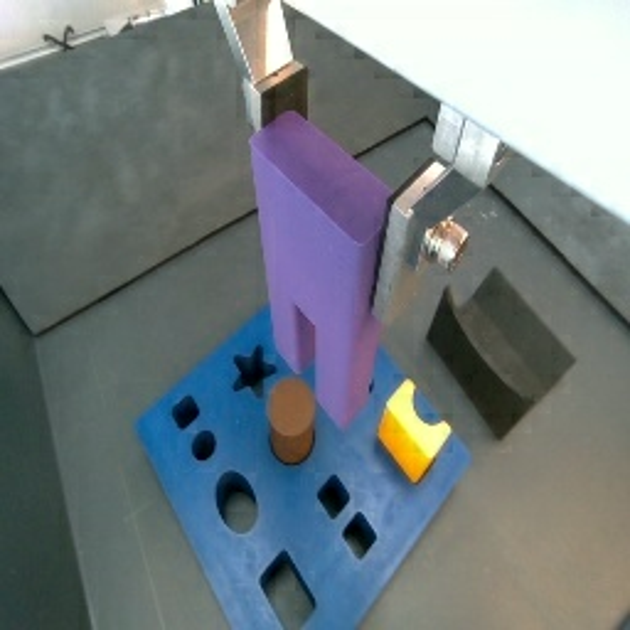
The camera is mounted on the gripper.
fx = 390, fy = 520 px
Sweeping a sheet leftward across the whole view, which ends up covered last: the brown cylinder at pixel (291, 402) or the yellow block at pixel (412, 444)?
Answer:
the brown cylinder
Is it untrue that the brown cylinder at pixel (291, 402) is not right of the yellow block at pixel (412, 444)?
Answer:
no
